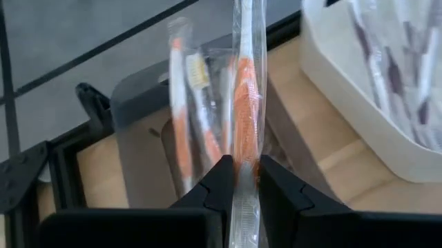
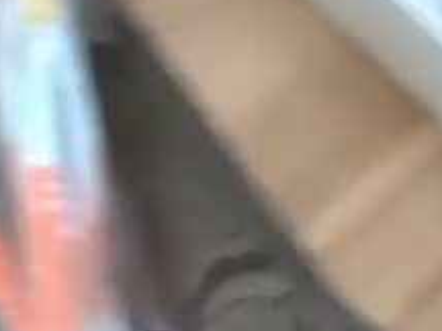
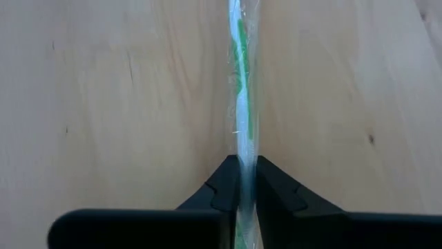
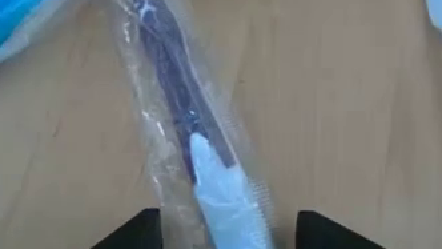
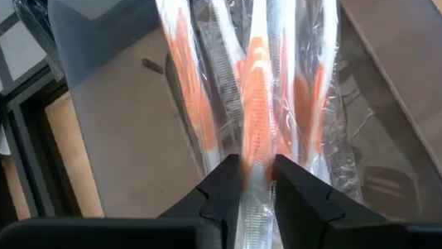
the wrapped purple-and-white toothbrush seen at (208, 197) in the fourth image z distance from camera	4 inches.
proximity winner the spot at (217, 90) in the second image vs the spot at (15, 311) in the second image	The spot at (15, 311) in the second image.
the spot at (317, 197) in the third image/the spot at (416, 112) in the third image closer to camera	The spot at (317, 197) in the third image.
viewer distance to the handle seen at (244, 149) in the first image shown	4 inches.
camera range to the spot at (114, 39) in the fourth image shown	5 inches.
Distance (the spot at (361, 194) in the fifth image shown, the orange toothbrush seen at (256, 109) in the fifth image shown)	4 inches.
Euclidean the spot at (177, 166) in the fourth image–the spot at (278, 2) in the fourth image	2 inches.
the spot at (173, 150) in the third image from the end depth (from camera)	4 inches.
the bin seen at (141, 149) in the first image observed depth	10 inches.
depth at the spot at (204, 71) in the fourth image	5 inches.
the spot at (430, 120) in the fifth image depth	5 inches.
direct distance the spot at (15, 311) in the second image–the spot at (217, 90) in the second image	5 inches.
